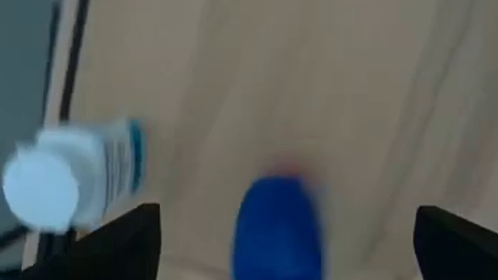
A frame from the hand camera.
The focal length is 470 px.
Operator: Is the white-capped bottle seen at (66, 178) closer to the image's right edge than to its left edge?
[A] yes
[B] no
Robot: [B]
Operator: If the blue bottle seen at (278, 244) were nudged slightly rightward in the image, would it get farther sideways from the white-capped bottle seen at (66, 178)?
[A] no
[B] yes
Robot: [B]
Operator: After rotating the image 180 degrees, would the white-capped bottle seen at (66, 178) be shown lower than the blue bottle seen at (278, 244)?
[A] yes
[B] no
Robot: [A]
